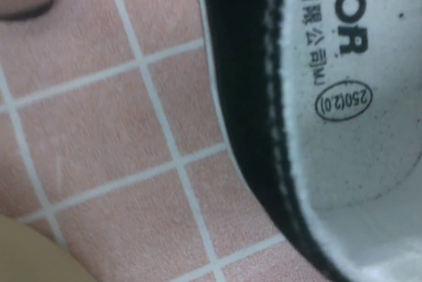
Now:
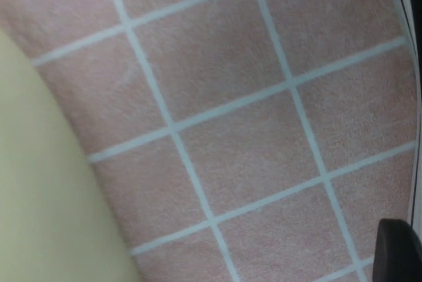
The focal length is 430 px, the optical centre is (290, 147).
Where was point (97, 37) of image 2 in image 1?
[190, 274]
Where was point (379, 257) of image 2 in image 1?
on the gripper
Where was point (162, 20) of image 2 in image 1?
[253, 255]
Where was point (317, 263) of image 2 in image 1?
out of view
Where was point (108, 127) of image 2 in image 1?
out of view
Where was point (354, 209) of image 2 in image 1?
out of view
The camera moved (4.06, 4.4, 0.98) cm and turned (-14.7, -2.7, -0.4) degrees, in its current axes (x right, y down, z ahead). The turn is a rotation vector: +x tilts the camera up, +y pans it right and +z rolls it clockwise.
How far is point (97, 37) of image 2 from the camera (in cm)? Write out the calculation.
Match in image 1: (190, 274)
Lens distortion: small
Without the rotation = (190, 274) rotated by (14.7, 2.7, 0.4) degrees = (214, 159)
Parallax in y = 159 − 37 = 122 px
Pixels from centre = 159 − 147 = 12 px
Depth = (focal length × move down − pixels from centre × move ahead) / parallax = (430 × 4.4 − 12 × 0.98) / 122 = (1892 − 11.76) / 122 = 1880.24 / 122 = 15.4 cm
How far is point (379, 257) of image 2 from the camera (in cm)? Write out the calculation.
Match in image 1: it moves with the camera, so can't triangulate
Estimated depth ≈ 10.9 cm
